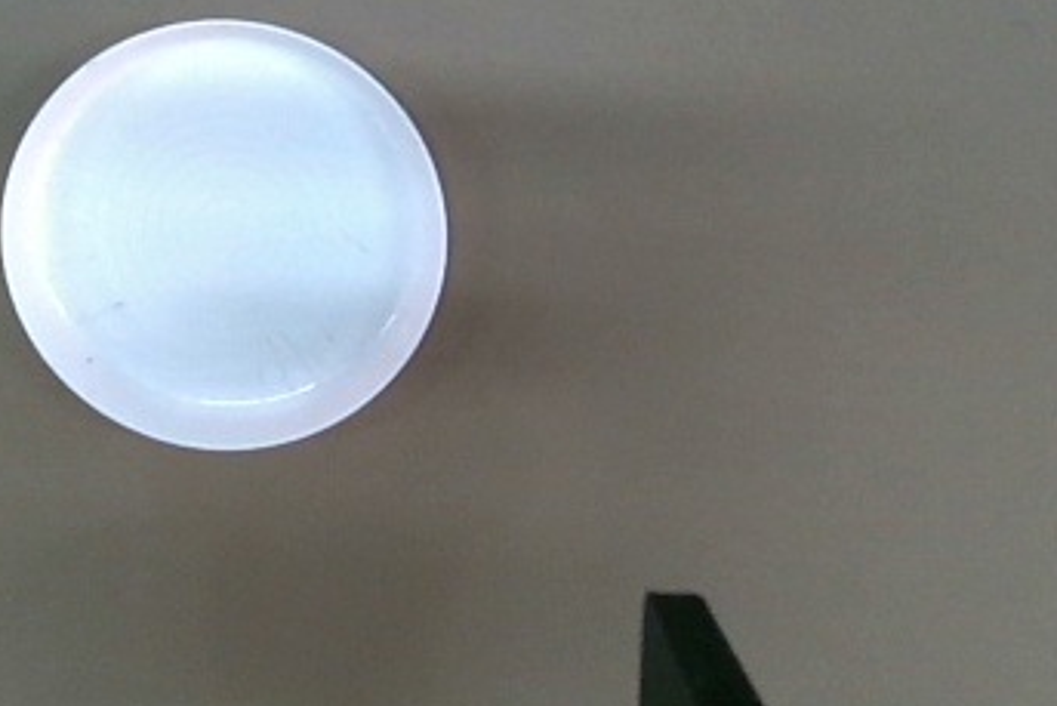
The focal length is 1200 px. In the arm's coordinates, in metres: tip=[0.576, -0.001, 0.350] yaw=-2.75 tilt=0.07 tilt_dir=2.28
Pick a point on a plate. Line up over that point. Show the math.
Plate: at (226, 214)
Where the gripper would land: (328, 176)
Error right in the image ≈ -0.045 m
Error up in the image ≈ -0.016 m
Image right, in the arm's axes = (cos(yaw), sin(yaw)) = (cos(-2.75), sin(-2.75)) = (-0.924, -0.382)
Image up, in the arm's axes = (-sin(yaw), cos(yaw)) = (0.382, -0.924)
Move = error right × image right + error up × image up = -0.045 × (-0.924, -0.382) + (-0.016) × (0.382, -0.924) = (0.035, 0.032) m
Target = tip + move = (0.576, -0.001) + (0.035, 0.032) = (0.611, 0.031) m
Length of the move = √(0.035² + 0.032²) = 0.047 m
Already lined up (within 0.02 m)? 0.047 ≥ 0.02, so no
